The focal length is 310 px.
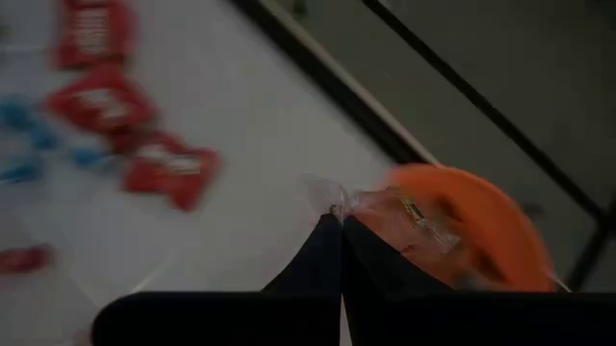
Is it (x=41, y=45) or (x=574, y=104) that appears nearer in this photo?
(x=41, y=45)

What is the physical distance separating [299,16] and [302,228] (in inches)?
53.25

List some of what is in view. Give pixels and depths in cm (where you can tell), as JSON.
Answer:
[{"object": "clear-wrapped sweet", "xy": [399, 213]}, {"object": "small orange bucket", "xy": [491, 226], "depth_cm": 24.6}]

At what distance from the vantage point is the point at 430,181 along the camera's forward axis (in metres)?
0.24

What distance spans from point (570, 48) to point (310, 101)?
6.636ft

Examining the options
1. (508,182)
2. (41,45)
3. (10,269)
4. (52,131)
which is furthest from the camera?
(508,182)

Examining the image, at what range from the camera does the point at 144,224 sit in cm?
28.6

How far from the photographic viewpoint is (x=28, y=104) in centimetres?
29.6

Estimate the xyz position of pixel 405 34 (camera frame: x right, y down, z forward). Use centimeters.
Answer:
(45.7, -67.9, 150.2)

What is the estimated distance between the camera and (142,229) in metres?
0.28

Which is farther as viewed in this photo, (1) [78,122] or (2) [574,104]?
(2) [574,104]

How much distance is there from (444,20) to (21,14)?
1.70m

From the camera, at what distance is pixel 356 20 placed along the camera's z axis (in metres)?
1.47

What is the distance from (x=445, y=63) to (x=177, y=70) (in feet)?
4.80

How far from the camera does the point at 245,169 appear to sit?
1.040 ft

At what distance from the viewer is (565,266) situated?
1.31 meters

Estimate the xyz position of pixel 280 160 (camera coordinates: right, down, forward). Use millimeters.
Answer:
(-31, -15, 327)

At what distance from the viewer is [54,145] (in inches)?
11.25
